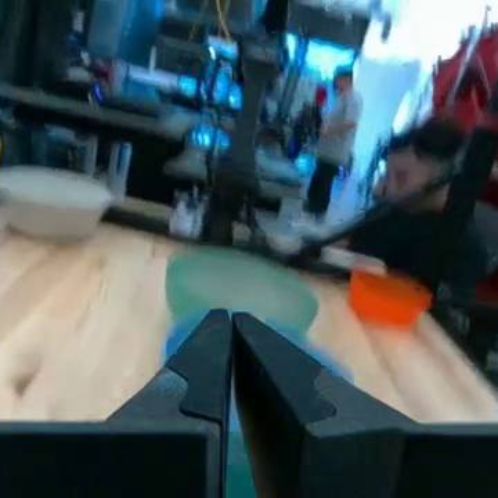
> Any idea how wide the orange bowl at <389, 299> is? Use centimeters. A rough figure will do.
12 centimeters
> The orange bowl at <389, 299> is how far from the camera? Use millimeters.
642 millimeters
